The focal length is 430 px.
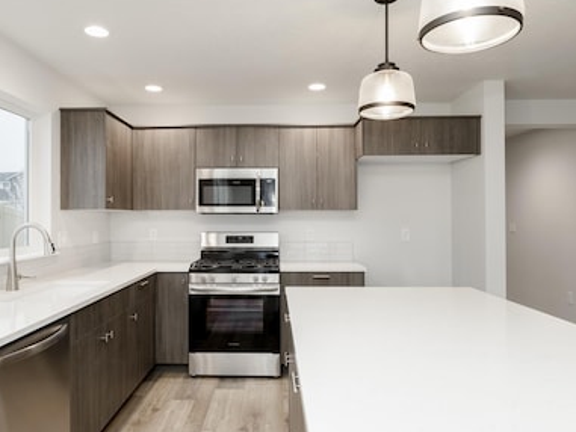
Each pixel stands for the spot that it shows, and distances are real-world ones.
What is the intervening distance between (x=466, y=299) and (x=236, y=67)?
2234 mm

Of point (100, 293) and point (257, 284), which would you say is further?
point (257, 284)

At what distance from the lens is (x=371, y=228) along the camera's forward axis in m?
4.44

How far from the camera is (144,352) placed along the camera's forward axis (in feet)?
11.0

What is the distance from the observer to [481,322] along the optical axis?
5.84ft

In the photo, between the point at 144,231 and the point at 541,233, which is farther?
the point at 541,233

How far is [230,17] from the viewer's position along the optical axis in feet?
7.78

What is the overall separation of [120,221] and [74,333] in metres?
2.31

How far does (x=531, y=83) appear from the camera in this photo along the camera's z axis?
3799 millimetres

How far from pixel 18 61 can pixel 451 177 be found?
391 cm

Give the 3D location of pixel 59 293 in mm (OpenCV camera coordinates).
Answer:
(-1290, 437, 2350)

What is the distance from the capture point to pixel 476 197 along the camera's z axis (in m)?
3.92

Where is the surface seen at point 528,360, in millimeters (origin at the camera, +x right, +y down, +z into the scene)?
(689, 415, 1325)

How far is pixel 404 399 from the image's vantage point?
103 cm

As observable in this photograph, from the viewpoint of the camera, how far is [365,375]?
3.85 feet

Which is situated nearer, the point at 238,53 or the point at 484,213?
the point at 238,53

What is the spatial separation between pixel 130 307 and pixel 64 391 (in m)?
1.05

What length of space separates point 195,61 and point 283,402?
8.40 ft

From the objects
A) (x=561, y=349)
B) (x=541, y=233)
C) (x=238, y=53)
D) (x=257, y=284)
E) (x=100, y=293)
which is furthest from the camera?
(x=541, y=233)

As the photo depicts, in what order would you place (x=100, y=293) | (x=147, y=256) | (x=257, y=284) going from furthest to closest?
(x=147, y=256), (x=257, y=284), (x=100, y=293)

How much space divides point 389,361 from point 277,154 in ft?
9.65

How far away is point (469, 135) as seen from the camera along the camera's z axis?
3.83 metres

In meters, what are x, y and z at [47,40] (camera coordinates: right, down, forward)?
(-1.52, -1.12, 2.58)
